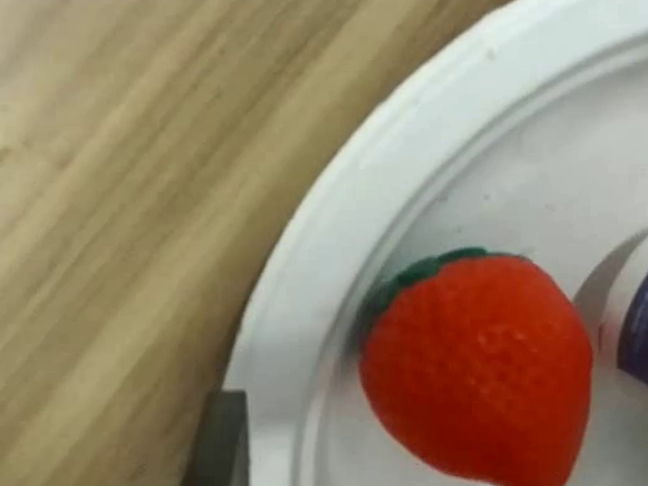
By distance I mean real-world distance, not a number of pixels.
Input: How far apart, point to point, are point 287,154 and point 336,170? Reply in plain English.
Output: The real-world distance between point 287,154 and point 336,170 is approximately 2.0 centimetres.
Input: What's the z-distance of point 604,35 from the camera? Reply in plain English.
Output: Point 604,35 sits 17.3 centimetres from the camera.
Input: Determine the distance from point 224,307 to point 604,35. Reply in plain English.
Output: A straight line from point 224,307 to point 604,35 would be 9.1 centimetres long.
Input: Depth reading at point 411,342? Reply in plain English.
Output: Point 411,342 lies at roughly 16.6 centimetres from the camera.
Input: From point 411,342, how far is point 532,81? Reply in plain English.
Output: The vector from point 411,342 to point 532,81 has a length of 5.4 centimetres.
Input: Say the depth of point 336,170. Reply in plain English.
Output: Point 336,170 has a depth from the camera of 16.9 centimetres.
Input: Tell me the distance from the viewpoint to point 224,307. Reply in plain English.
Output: From where the picture was taken, point 224,307 is about 19.1 centimetres away.
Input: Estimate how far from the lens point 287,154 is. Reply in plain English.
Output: Seen from the camera, point 287,154 lies at a depth of 18.6 centimetres.
